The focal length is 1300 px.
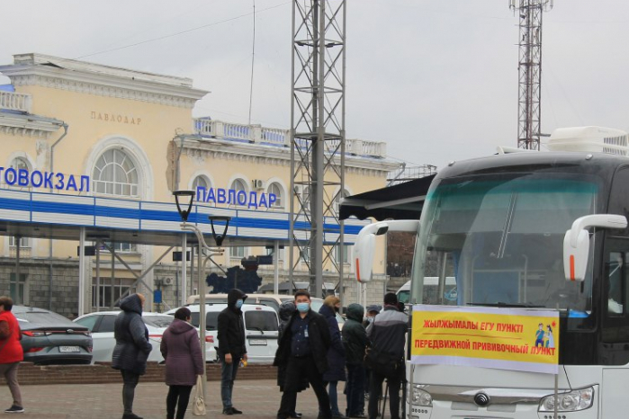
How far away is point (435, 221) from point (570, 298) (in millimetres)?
1935

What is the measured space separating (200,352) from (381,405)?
9.99 feet

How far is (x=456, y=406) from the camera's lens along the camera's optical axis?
14226 millimetres

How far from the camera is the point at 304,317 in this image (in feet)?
57.7

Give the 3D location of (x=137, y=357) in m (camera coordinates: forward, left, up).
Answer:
(18.31, 2.47, -2.07)

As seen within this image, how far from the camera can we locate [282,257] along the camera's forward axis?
73865 mm

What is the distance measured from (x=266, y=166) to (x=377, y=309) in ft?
169

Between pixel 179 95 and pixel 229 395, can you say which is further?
pixel 179 95

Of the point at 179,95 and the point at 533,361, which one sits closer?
the point at 533,361

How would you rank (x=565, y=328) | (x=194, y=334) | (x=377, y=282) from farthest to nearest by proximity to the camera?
(x=377, y=282) → (x=194, y=334) → (x=565, y=328)

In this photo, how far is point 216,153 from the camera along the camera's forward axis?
69.7 meters

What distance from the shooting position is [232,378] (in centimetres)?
1978

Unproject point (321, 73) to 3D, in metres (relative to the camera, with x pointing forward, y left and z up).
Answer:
(48.40, -0.27, 5.03)

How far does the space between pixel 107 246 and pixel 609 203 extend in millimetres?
49118

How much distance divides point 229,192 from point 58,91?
449 inches

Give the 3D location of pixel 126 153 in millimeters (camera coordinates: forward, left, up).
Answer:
(65849, 9362, 2794)

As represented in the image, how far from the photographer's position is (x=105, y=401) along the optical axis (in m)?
22.2

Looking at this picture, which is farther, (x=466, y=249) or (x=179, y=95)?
(x=179, y=95)

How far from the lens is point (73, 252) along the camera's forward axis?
63.6 meters

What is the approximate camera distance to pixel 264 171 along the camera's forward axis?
7196cm

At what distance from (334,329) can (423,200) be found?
303 cm

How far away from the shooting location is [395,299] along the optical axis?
1743 centimetres

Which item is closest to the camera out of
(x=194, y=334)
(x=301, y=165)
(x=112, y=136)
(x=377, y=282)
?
(x=194, y=334)
